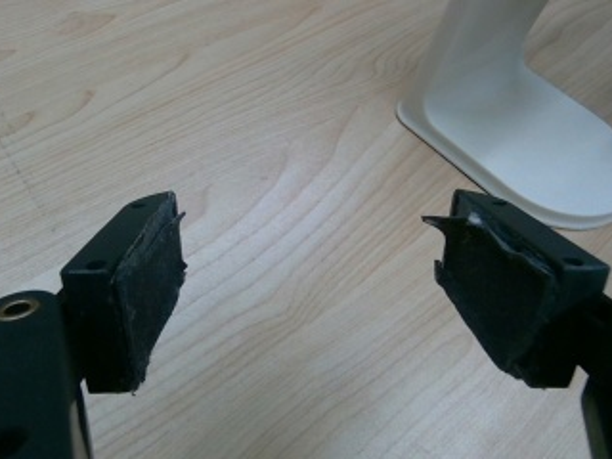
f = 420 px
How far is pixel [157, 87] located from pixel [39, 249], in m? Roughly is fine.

Roughly 0.12 m in a straight line.

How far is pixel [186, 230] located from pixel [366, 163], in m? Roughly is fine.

Roughly 0.10 m in a straight line.

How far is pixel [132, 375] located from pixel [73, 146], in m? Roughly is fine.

Roughly 0.17 m in a straight line.

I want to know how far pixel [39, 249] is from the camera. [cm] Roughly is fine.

That's 18 cm.

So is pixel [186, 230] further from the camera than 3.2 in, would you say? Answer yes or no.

Yes

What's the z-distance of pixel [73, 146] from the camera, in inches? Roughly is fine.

Depth: 8 in.

